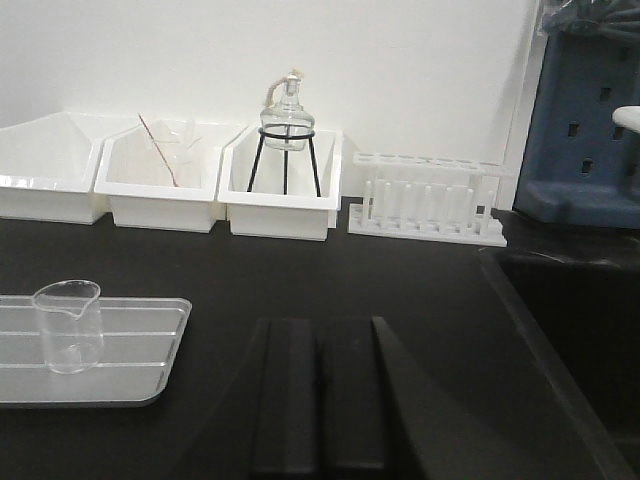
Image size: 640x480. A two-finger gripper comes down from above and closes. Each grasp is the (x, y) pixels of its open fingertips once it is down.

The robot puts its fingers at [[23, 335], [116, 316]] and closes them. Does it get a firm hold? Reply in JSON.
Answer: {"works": true}

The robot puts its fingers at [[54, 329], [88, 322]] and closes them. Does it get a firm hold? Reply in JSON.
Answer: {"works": false, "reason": "too_narrow"}

